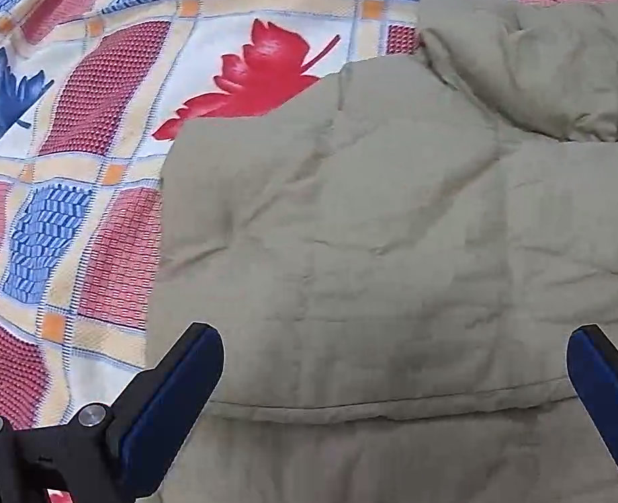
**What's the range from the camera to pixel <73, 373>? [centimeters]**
24.1 centimeters.

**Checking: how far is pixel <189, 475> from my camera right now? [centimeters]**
18.7 centimeters.

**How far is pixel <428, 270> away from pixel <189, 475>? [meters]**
0.162 meters.

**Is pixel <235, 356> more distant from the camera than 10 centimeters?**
Yes.

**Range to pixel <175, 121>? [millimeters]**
308 millimeters.

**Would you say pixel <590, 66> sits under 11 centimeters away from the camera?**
No.

